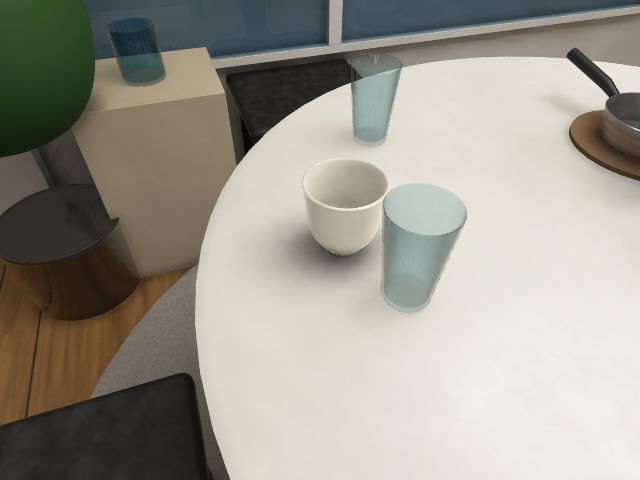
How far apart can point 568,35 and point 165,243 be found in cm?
198.2

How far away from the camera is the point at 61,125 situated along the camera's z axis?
986 mm

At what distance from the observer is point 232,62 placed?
5.061ft

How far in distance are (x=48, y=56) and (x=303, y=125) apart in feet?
1.727

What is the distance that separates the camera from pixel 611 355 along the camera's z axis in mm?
451

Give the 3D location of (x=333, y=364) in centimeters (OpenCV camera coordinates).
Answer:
(1.4, 12.6, 44.2)

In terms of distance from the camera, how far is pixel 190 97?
1.162 m

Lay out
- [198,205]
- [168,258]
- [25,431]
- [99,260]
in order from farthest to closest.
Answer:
[168,258] > [198,205] > [99,260] > [25,431]

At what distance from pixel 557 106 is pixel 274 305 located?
702 mm

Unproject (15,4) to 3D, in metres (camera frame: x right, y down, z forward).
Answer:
(-0.542, -0.419, 0.779)

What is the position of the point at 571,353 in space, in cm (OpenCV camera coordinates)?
(26.0, 11.7, 45.2)

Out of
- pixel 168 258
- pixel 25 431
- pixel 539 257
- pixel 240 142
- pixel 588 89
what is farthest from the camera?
pixel 240 142

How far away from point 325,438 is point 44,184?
1573mm

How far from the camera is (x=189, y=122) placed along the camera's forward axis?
47.49 inches

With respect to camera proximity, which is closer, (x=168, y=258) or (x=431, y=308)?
(x=431, y=308)

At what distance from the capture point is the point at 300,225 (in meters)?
0.594

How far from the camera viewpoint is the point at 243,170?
2.252 ft

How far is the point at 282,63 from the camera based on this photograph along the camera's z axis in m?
1.646

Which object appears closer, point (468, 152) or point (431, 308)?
point (431, 308)

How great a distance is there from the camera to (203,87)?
1205 mm

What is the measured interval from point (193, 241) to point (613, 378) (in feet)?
4.219

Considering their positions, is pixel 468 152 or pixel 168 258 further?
pixel 168 258

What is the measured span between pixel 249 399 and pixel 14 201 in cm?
156.4
